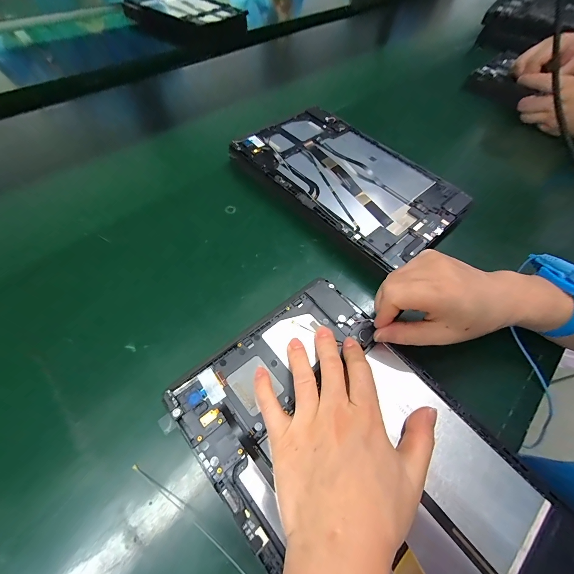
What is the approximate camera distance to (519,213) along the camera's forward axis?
53.9 centimetres

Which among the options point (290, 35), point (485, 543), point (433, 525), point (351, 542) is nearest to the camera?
point (351, 542)

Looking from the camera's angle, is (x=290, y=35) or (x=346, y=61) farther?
(x=346, y=61)

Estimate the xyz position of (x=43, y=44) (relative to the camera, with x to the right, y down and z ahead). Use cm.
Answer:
(-68.3, -68.1, 77.9)

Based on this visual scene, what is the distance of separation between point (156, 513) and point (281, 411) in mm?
99

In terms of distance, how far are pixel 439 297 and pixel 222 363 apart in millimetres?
148

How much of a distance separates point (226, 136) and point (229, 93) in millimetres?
106

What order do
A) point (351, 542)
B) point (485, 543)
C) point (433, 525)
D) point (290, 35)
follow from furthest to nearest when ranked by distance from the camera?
1. point (290, 35)
2. point (485, 543)
3. point (433, 525)
4. point (351, 542)

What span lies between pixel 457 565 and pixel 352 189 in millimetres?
296

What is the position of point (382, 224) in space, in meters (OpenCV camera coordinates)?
(0.096, -0.062, 0.277)

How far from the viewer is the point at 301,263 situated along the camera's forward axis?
0.277 meters

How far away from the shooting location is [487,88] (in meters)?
0.476

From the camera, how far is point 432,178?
318 millimetres

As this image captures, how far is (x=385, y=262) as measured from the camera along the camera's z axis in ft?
0.818

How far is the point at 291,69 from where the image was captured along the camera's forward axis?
75.8cm

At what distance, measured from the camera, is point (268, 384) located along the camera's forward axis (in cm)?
18.0

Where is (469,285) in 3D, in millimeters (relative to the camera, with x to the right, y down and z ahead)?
(115, -1, 174)

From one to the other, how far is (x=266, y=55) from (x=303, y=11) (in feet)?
2.587

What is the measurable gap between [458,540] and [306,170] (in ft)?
1.058

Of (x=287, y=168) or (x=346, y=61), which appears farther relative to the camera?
(x=346, y=61)

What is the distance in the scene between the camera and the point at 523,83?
0.424 m

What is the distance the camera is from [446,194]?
29.9 cm

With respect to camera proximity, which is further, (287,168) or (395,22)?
(395,22)
